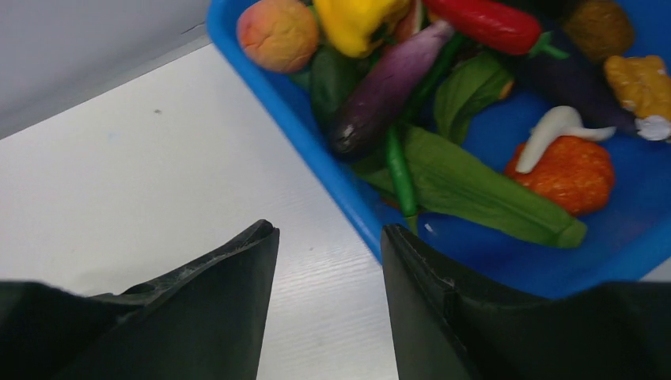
Would the purple eggplant @ (371, 108) make it through a 2 centimetres-wide passage? True or false?
Answer: false
Where along the depth axis is the red chili, counting from the camera? [centimetres] Round it. Answer in a sentence.
Answer: In camera coordinates, the red chili has a depth of 24 centimetres.
how big is the purple eggplant @ (371, 108) lengthwise
[centimetres] Round it. Answer in a sentence.
Answer: The estimate for the length of the purple eggplant @ (371, 108) is 13 centimetres.
